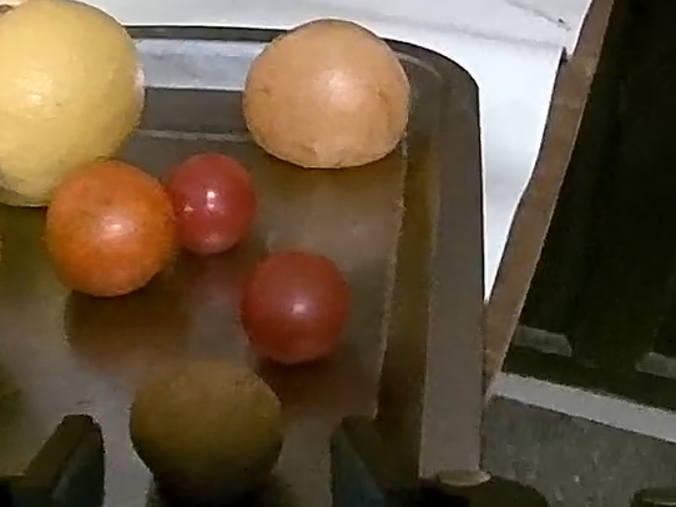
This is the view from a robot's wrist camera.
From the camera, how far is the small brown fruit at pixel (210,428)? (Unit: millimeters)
160 millimeters
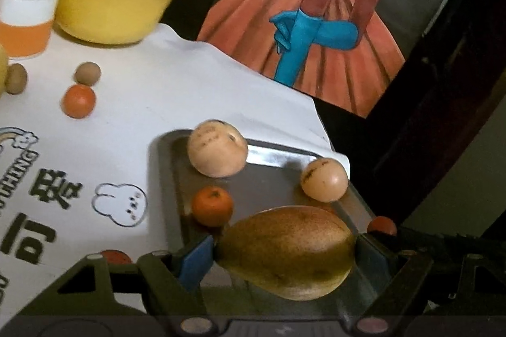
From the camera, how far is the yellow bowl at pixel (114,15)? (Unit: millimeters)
299 millimeters
